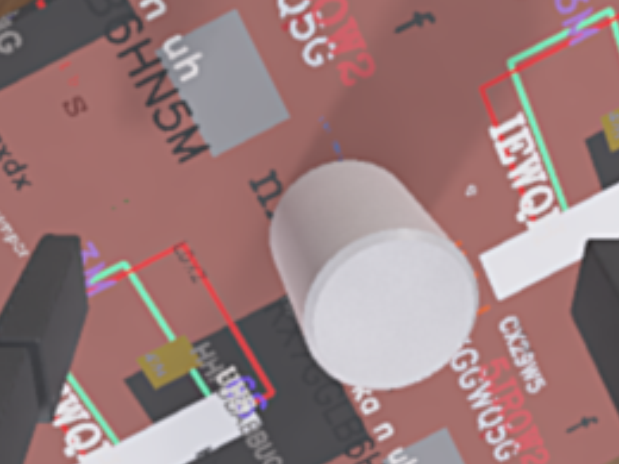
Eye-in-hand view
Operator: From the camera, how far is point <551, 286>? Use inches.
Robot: Roughly 8.0 in
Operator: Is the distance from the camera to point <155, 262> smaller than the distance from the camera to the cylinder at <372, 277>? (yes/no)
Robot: No
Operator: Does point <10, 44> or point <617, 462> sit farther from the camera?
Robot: Point <617, 462>
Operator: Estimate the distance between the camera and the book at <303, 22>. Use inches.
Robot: Roughly 6.5 in
